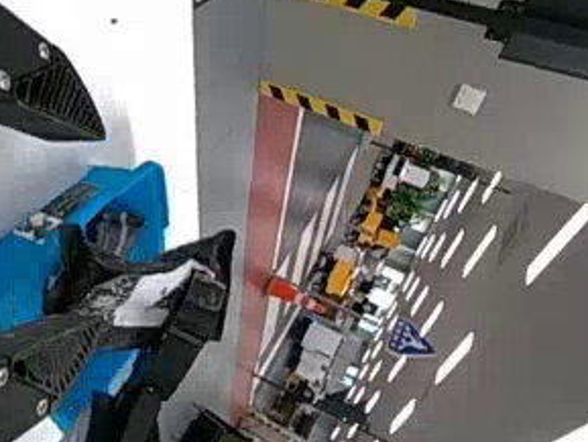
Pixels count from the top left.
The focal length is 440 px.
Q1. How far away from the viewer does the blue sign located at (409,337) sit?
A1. around 4.8 metres

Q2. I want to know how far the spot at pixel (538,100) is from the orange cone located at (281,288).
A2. around 3.5 metres

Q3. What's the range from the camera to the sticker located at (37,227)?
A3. around 0.4 metres

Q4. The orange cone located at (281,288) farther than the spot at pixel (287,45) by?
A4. around 2.6 metres

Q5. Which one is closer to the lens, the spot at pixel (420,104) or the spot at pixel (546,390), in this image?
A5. the spot at pixel (420,104)

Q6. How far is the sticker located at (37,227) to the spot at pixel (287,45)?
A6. around 2.3 metres

